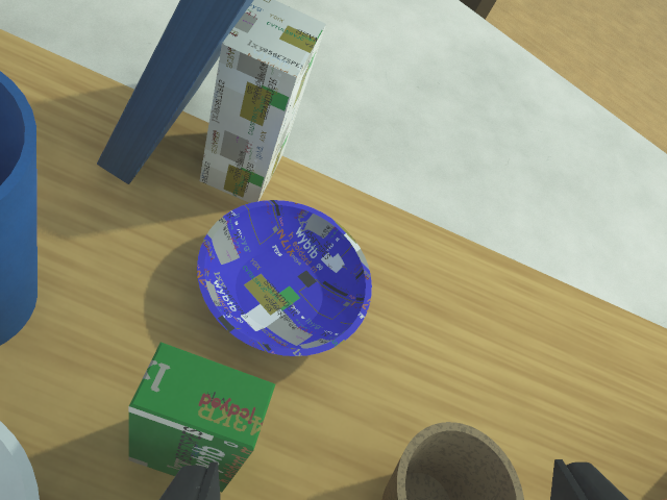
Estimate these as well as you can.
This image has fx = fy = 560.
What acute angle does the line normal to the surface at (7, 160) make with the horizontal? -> 7°
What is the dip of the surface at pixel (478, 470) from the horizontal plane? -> 76°
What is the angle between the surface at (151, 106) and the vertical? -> 0°
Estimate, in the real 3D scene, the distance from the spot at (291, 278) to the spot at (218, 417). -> 11.6 cm
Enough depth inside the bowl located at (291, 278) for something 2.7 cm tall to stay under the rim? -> no
